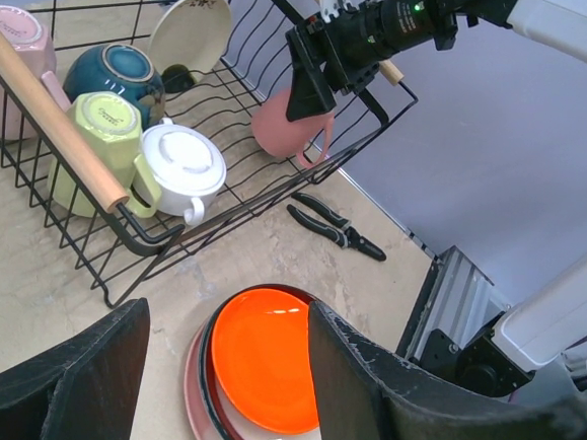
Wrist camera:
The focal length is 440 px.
dish rack (x, y) = (37, 100)
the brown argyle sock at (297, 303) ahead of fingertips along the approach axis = not in this picture
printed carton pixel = not found
